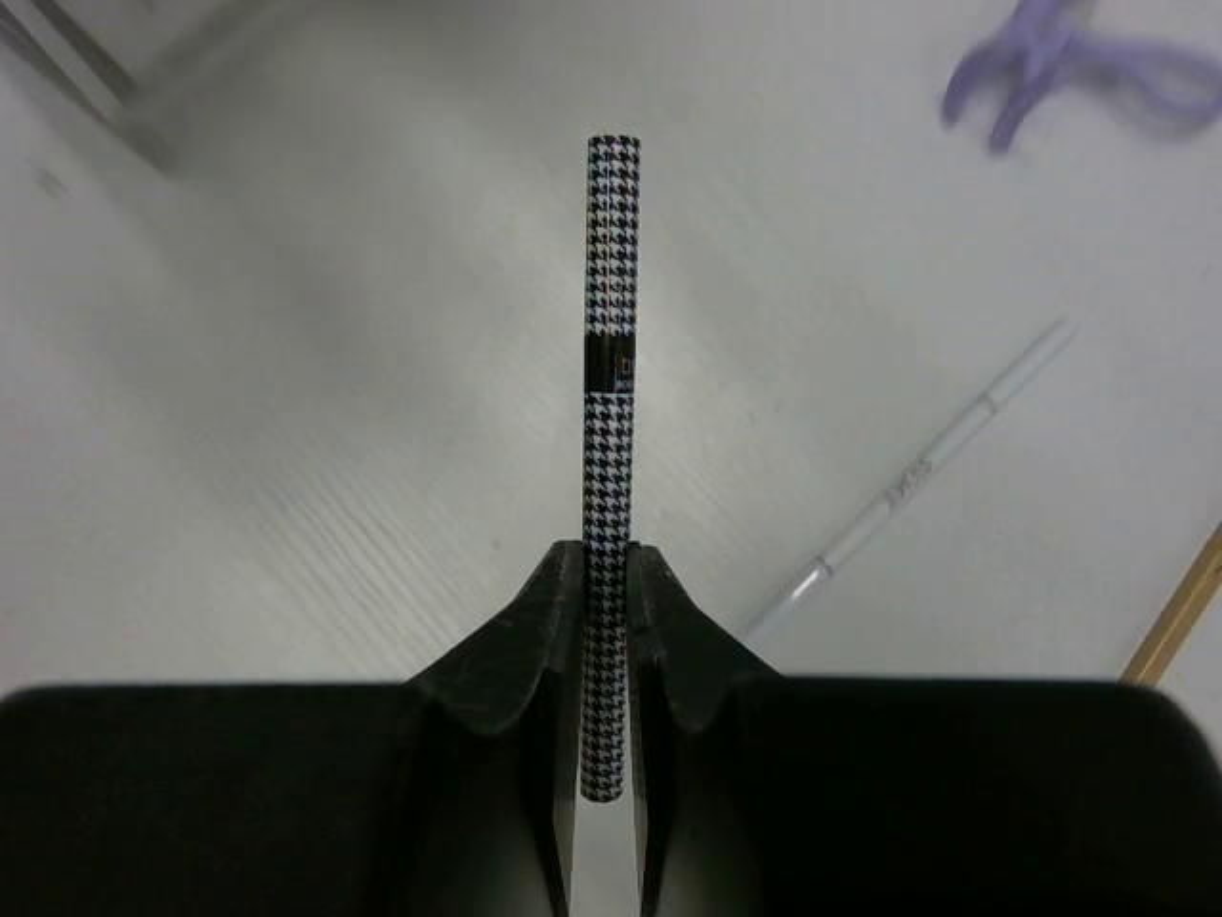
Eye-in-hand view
For this photo, is the white pencil located at x=986, y=405 or the houndstooth pencil located at x=613, y=205 closer to the camera?
Checking the white pencil located at x=986, y=405 against the houndstooth pencil located at x=613, y=205, the one with less depth is the houndstooth pencil.

Along whichever side is longest, how long is the houndstooth pencil located at x=613, y=205? Round it.
The longest side of the houndstooth pencil located at x=613, y=205 is approximately 12 centimeters.

